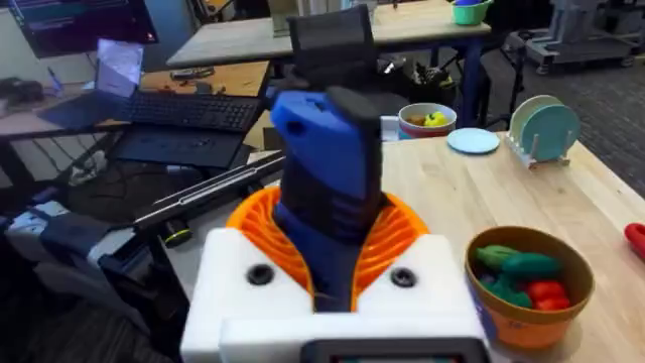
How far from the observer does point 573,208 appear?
658mm

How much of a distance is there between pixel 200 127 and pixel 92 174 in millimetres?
2127

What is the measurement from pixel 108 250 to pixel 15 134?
4.824ft

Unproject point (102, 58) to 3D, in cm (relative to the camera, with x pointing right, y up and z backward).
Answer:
(-103.9, 54.3, -170.3)

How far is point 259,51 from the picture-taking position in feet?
7.007

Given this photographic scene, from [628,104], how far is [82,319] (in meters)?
3.789

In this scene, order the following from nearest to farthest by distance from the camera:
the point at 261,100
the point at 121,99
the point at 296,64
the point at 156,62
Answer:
the point at 261,100 < the point at 121,99 < the point at 296,64 < the point at 156,62

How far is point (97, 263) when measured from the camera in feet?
1.245

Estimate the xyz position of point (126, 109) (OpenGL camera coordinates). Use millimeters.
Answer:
(-619, 206, -1138)

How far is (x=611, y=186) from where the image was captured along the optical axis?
0.697m

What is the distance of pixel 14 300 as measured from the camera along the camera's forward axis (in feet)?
5.576

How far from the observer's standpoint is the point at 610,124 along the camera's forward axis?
8.617 feet

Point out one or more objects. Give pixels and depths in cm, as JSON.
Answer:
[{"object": "bucket", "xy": [534, 328], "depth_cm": 40.9}]

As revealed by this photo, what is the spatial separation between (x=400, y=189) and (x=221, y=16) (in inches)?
150.72

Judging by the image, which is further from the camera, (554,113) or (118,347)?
(118,347)

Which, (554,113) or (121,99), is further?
(121,99)

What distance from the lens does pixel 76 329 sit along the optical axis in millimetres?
1535

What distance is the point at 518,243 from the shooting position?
1.656 ft
